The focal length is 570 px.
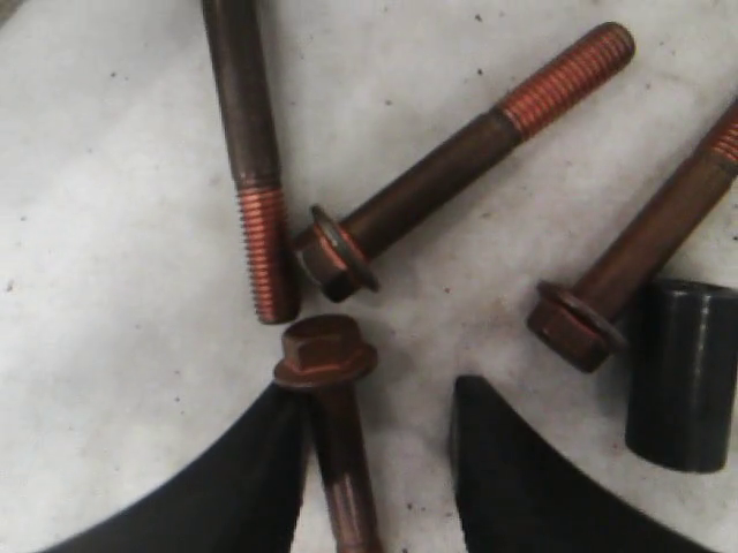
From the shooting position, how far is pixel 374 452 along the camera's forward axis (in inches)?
4.84

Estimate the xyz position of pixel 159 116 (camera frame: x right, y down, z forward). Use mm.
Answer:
(-42, -27, 114)

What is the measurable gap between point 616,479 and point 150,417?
10.0cm

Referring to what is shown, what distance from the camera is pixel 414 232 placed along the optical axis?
116 millimetres

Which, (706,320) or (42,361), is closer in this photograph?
(706,320)

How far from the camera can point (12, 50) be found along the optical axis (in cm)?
11.3

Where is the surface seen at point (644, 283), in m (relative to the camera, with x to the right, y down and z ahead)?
(0.049, 0.006, 0.103)

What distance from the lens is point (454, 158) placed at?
104mm

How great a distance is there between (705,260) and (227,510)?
0.331 ft

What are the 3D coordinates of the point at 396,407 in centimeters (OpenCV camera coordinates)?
(0.6, 3.3, 12.1)

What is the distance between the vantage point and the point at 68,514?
0.414 feet

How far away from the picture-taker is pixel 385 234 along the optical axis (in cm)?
10.4

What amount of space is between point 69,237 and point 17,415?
4.1cm

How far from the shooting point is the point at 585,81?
0.334ft

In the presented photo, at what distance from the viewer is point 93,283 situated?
0.391 feet

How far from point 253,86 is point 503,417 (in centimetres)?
7.2

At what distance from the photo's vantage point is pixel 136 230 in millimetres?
117

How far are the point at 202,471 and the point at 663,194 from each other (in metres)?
0.09
